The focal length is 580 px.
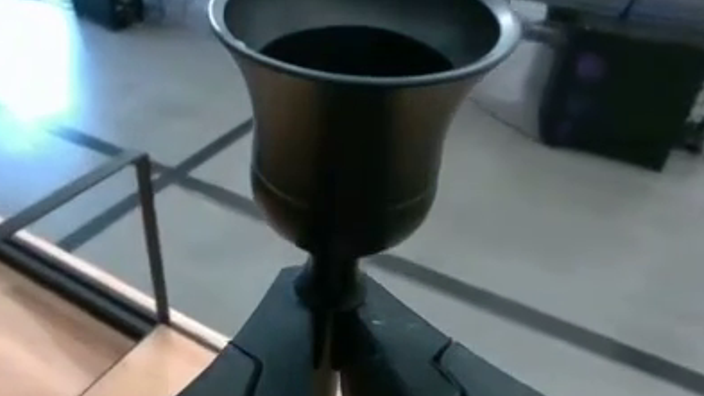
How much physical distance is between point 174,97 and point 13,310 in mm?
2346

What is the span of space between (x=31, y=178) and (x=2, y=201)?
162mm

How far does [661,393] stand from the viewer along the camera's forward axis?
1.516 meters

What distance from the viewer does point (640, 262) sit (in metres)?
1.945

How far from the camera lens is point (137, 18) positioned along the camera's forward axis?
11.214 feet

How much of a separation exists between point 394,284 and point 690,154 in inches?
61.16

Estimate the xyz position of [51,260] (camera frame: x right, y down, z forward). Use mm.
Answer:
(-251, 52, 459)

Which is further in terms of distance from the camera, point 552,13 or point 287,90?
point 552,13

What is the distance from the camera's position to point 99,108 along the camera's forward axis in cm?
249.5

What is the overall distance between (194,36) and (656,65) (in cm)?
231.0

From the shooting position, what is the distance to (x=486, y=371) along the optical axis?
0.228 feet

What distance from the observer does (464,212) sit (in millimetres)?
2073

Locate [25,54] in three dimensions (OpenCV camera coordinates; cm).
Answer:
(-172.4, -76.1, 289.4)

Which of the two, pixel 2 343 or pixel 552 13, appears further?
pixel 552 13

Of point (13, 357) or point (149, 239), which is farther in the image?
point (13, 357)

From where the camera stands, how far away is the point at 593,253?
76.95 inches

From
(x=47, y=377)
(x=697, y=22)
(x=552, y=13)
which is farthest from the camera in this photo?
(x=552, y=13)

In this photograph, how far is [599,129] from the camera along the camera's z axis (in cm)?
242.6

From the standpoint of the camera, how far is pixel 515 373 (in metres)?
1.516

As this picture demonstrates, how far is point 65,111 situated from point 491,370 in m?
2.720

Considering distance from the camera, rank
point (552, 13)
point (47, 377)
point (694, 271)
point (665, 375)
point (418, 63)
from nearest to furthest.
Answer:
point (418, 63) → point (47, 377) → point (665, 375) → point (694, 271) → point (552, 13)

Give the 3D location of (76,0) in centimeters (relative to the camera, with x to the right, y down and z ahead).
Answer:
(-166.1, -119.0, 333.3)

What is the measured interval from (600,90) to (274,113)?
8.174ft
